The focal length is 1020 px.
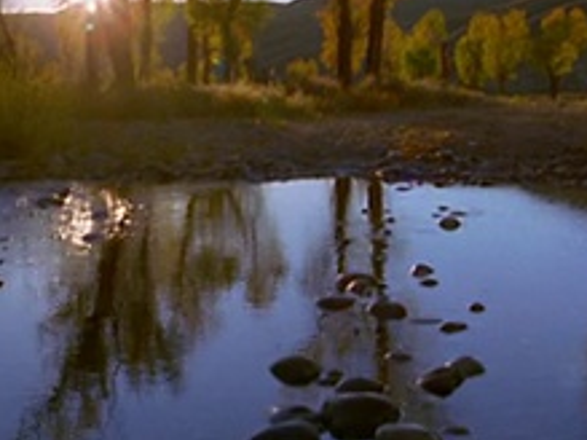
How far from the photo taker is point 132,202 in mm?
12772

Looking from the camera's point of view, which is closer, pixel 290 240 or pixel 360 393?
pixel 360 393

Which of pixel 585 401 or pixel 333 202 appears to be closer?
pixel 585 401

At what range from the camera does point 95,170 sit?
1567cm

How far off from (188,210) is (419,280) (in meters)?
4.73

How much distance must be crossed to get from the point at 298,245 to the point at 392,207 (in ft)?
8.97

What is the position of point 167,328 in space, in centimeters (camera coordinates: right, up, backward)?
(-81, -69, -664)

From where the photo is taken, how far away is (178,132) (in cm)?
2035

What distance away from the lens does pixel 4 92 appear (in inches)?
626

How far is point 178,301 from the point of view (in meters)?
7.45

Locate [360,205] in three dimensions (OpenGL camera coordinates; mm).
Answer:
(816, 189, -12497)

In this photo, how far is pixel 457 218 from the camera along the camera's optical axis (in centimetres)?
1101

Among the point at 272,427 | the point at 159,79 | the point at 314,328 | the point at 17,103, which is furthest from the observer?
the point at 159,79

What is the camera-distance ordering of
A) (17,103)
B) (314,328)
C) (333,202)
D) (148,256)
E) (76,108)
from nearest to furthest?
(314,328) < (148,256) < (333,202) < (17,103) < (76,108)

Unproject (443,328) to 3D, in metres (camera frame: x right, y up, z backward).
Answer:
(0.94, -0.67, -6.46)

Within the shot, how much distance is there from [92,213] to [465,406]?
24.4ft

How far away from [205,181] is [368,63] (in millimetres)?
22145

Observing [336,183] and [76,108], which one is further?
[76,108]

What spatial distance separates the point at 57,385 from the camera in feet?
17.9

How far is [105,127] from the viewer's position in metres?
20.1

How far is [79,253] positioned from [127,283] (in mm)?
1313

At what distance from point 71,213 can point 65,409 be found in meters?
6.77

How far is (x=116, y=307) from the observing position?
7.23 metres
